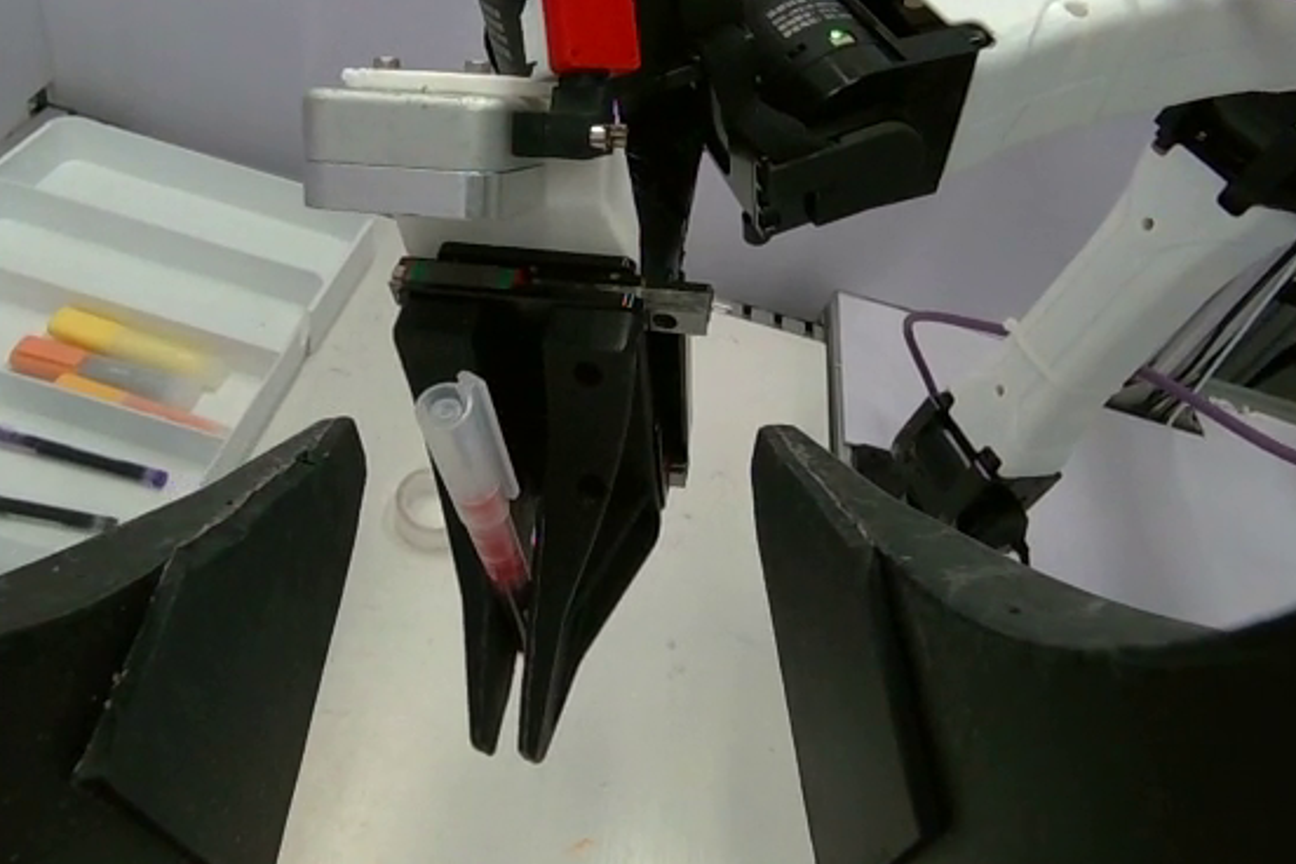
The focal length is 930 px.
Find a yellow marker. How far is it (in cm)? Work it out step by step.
Position in the image: (73, 325)
Edges: (53, 319), (224, 376)
Size in pixels = √((224 - 53)² + (376 - 319)²) = 180 px
True size ≈ 11.6 cm
Depth = focal length × true size / size in pixels = 930 × 11.6 / 180 = 59.9 cm
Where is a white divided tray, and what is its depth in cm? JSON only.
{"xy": [189, 247], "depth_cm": 67.9}
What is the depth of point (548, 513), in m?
0.229
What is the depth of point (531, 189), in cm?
19.5
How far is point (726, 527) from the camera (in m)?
0.637
